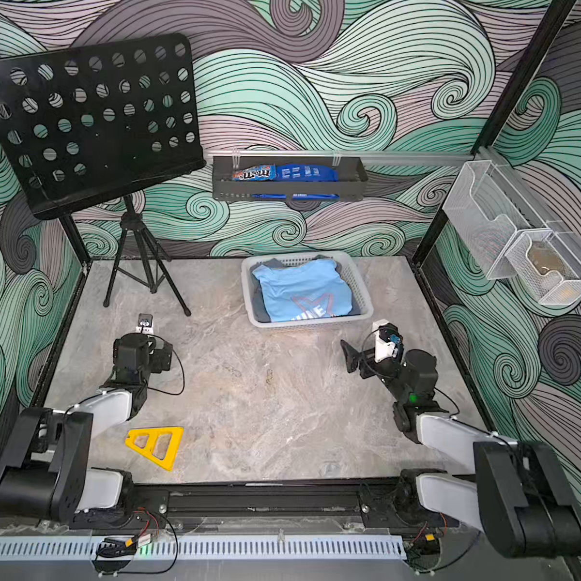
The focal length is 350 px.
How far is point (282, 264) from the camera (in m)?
1.107
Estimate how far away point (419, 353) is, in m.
0.702
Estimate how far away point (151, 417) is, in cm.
88.0
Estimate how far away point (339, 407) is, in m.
0.900
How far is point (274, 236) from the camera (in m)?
1.219
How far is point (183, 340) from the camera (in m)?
1.029
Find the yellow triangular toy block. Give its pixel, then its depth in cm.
(158, 442), 84.1 cm
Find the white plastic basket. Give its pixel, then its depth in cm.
(362, 307), 100.8 cm
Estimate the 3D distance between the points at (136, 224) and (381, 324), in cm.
63.7
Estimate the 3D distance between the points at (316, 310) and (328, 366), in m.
0.156
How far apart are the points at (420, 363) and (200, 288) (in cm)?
69.5
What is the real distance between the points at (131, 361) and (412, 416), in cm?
54.7
